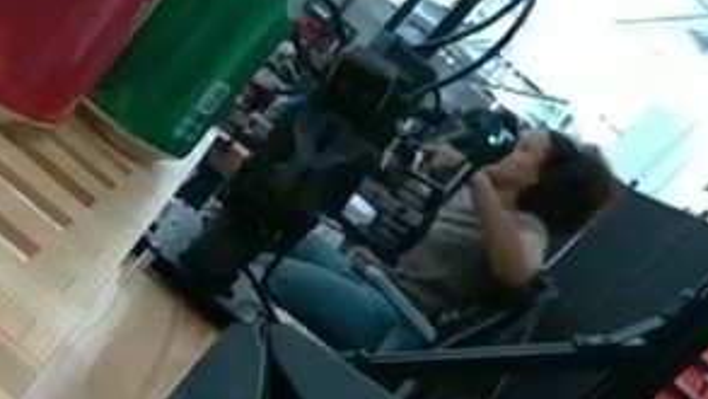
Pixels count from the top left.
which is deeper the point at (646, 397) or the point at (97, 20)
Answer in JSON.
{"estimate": "point at (646, 397)"}
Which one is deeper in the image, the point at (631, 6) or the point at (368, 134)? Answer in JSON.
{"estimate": "point at (631, 6)"}
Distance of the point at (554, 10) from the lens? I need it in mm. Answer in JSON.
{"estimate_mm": 5202}
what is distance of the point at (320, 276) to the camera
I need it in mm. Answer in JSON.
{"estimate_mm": 1992}
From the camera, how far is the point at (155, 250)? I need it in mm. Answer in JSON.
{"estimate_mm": 710}
